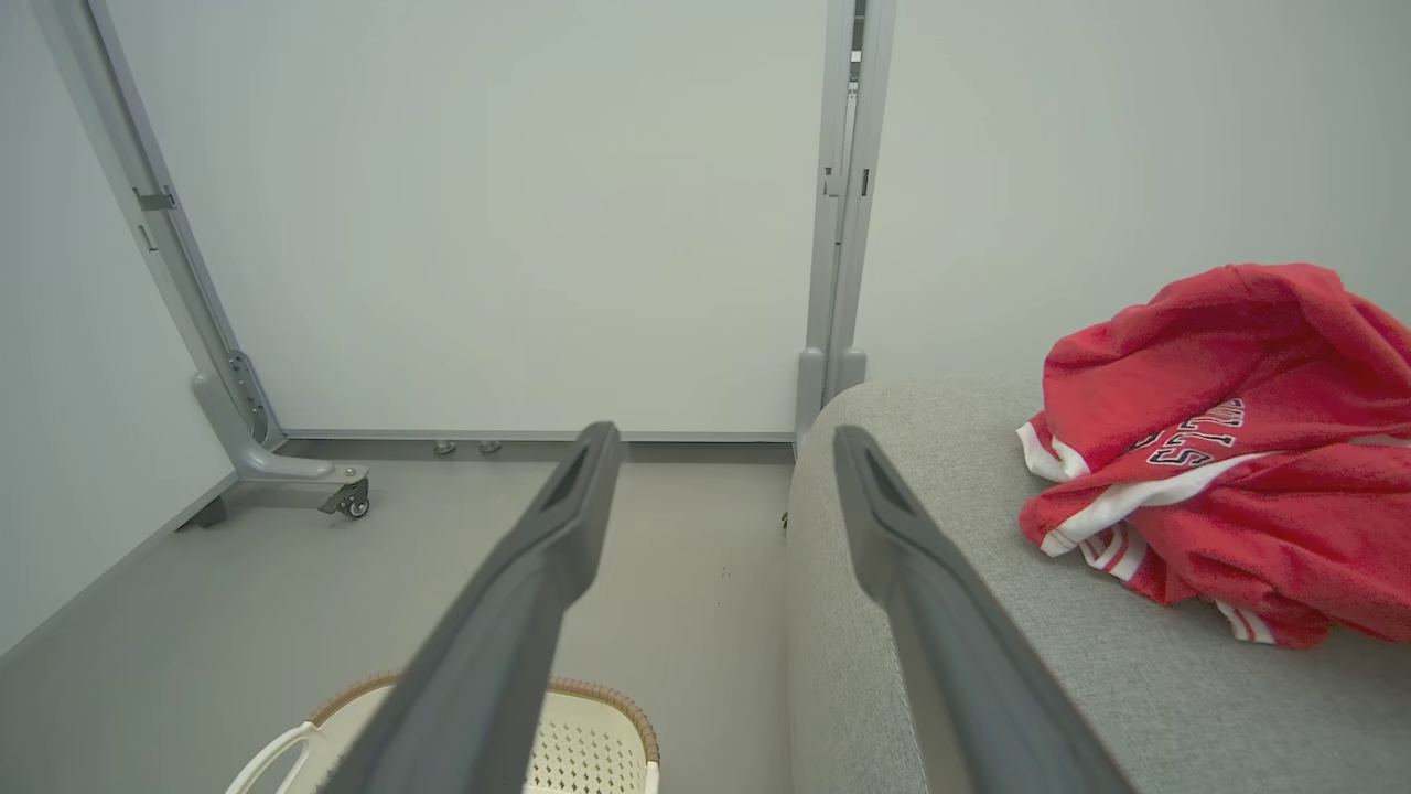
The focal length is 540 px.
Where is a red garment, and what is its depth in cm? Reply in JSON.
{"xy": [1217, 433], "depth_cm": 24.5}
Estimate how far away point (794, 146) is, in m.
0.725
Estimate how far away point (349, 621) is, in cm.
69.7
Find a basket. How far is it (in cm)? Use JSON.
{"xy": [595, 757], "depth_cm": 46.9}
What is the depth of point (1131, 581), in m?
0.268
